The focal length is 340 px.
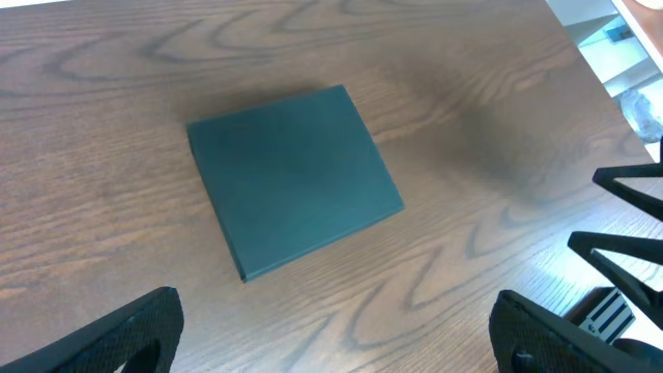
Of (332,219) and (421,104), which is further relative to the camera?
(421,104)

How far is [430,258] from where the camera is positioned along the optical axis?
49.9 centimetres

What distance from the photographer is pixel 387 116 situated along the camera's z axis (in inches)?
21.82

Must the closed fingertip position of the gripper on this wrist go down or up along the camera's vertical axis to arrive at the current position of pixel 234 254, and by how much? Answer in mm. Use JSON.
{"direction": "down", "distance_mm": 34}

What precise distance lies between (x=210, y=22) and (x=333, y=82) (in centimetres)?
20.6

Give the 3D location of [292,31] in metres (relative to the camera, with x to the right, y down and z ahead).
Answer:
(-0.069, -0.255, 0.550)

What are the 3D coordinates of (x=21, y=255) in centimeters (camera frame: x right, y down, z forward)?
(-33.2, 7.2, 35.3)

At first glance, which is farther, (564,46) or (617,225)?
(564,46)

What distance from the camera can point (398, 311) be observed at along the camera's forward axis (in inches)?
18.13

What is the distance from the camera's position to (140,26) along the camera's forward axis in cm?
47.2

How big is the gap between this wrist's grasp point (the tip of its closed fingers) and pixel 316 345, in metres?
0.360

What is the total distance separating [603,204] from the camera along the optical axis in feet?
2.135

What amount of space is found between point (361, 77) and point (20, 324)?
535 millimetres

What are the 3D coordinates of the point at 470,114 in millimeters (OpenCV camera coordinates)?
(249, -133, 613)

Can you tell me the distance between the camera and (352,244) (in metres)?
0.469

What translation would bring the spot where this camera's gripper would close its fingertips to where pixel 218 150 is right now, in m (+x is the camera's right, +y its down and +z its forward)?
(-0.124, -0.073, 0.266)

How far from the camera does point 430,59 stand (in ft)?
2.050

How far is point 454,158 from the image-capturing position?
570 mm

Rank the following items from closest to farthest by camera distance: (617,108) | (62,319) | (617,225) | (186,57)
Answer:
1. (62,319)
2. (186,57)
3. (617,225)
4. (617,108)

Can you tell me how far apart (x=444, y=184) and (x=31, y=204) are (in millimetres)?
547

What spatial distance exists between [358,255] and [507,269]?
25.4 centimetres

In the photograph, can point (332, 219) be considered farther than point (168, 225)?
No

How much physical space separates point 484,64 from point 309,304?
56.6 cm

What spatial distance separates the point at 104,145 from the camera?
0.411 metres

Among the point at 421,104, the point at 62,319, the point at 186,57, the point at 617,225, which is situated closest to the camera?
the point at 62,319

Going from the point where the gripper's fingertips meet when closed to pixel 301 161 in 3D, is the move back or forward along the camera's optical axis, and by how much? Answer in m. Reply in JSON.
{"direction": "forward", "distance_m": 0.291}

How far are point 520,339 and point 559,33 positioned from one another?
0.941 metres
